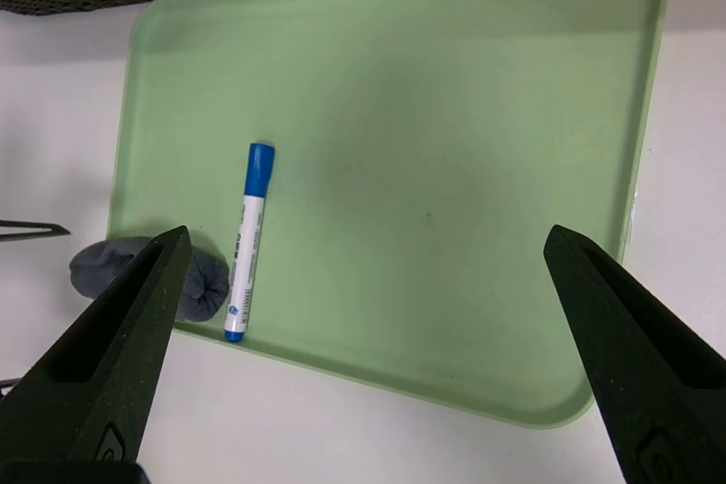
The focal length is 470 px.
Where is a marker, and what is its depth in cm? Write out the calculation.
Pixel: (260, 151)
Endpoints: (234, 342), (263, 143)
Size in pixels = sqrt((263 - 234)^2 + (342 - 143)^2) = 201 px
True size: about 14.7 cm
Distance = focal length * true size / size in pixels = 470 * 14.7 / 201 = 34.4 cm
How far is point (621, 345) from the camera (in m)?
0.090
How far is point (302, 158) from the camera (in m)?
0.340
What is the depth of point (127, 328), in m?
0.088
